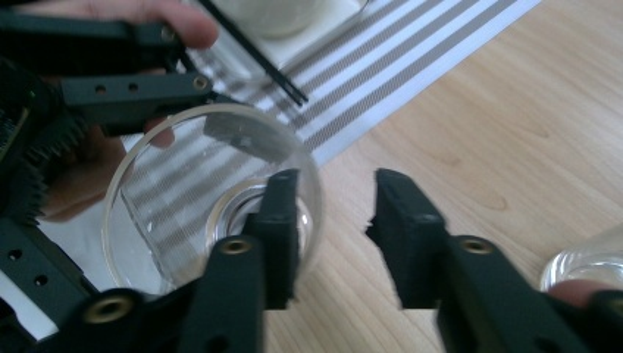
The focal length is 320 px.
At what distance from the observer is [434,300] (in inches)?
2.97

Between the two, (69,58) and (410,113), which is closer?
(69,58)

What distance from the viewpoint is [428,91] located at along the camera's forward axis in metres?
0.25

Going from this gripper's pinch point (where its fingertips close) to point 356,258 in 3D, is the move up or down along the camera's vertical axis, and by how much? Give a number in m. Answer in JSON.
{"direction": "down", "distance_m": 0.044}

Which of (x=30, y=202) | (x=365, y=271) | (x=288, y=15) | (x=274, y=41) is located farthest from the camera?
(x=274, y=41)

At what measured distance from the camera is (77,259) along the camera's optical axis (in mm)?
229

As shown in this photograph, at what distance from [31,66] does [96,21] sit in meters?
0.03

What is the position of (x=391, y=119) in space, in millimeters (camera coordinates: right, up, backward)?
(63, 44, -246)

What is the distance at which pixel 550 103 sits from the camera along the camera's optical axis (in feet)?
0.77

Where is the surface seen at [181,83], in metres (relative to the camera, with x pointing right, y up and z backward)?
(-0.048, 0.035, -0.118)

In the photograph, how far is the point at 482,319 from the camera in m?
0.05

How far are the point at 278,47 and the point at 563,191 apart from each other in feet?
0.81

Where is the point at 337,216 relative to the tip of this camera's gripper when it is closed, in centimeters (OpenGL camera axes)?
(1.0, -1.9, -10.8)

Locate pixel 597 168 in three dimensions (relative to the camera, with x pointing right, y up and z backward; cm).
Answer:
(19.1, 0.6, -21.1)

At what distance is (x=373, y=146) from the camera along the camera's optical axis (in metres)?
0.24

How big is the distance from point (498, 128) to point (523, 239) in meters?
0.08

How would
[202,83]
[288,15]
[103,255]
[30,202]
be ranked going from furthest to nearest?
1. [288,15]
2. [103,255]
3. [202,83]
4. [30,202]

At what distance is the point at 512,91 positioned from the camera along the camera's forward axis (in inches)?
9.54

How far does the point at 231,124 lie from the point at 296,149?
1.22 inches

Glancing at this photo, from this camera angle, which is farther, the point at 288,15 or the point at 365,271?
the point at 288,15

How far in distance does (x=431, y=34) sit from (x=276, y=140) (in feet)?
0.70

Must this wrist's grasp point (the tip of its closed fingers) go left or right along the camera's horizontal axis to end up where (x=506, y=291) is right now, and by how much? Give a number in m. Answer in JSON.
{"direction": "right", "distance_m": 0.026}

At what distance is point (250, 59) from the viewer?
0.952 feet

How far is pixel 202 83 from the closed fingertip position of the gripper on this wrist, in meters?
0.07

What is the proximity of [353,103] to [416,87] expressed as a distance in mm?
52

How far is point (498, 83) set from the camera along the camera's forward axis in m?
0.25

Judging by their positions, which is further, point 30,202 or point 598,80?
point 598,80
